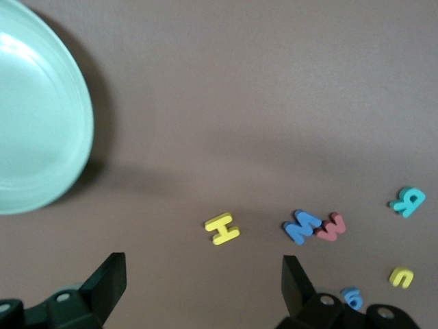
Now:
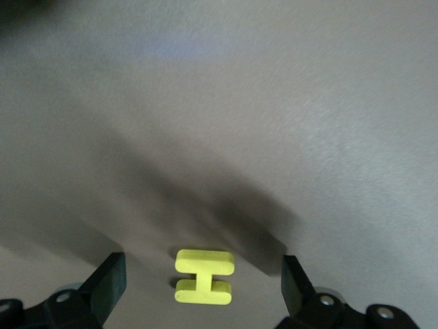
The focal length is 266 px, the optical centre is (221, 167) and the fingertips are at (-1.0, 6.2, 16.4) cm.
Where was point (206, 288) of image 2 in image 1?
[224, 232]
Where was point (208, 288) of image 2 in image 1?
[225, 232]
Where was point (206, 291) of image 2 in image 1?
[225, 233]
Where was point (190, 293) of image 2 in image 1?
[219, 238]
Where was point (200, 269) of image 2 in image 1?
[217, 225]
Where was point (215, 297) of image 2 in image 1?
[231, 234]
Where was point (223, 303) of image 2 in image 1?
[236, 235]
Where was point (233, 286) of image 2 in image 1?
[237, 226]
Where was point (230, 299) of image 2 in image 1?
[239, 232]
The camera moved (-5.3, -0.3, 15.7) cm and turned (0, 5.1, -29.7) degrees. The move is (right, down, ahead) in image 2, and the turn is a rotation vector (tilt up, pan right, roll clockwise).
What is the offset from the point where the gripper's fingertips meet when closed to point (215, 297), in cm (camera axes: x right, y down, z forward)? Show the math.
In image 1: (231, 234)
Lens distortion: small
Corrected for the turn = (231, 234) rotated by (0, -5.1, 29.7) degrees = (174, 225)
Disparity in y = 225 - 297 = -72 px
Pixels from centre = 225 - 167 = 58 px
Depth = (focal length × move down - pixels from centre × move ahead) / disparity = (266 × (-0.3) - 58 × 15.7) / (-72) = (-79.8 - 910.6) / (-72) = -990.4 / (-72) = 13.8 cm
Right of the camera = (x - centre x) × depth / focal length = (215 - 221) × 13.8 / 266 = -0.3 cm
Down from the camera = (y - centre y) × depth / focal length = (297 - 167) × 13.8 / 266 = 6.7 cm
From the fingertips = (right, down, depth) - fingertips = (-0.3, 6.7, 13.8) - (-1.0, 6.2, 16.4) = (0.7, 0.5, -2.6) cm
Is that point where the fingertips would close? maybe
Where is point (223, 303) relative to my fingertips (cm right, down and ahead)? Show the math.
In image 1: (236, 235)
Lens distortion: small
Corrected for the turn = (236, 235) rotated by (0, -5.1, 29.7) degrees = (178, 228)
Disparity in y = 228 - 303 = -75 px
Pixels from centre = 228 - 167 = 61 px
Depth = (focal length × move down - pixels from centre × move ahead) / disparity = (266 × (-0.3) - 61 × 15.7) / (-75) = (-79.8 - 957.7) / (-75) = -1037.5 / (-75) = 13.8 cm
Right of the camera = (x - centre x) × depth / focal length = (223 - 221) × 13.8 / 266 = 0.1 cm
Down from the camera = (y - centre y) × depth / focal length = (303 - 167) × 13.8 / 266 = 7.1 cm
From the fingertips = (right, down, depth) - fingertips = (0.1, 7.1, 13.8) - (-1.0, 6.2, 16.4) = (1.1, 0.9, -2.6) cm
Is that point where the fingertips would close? maybe
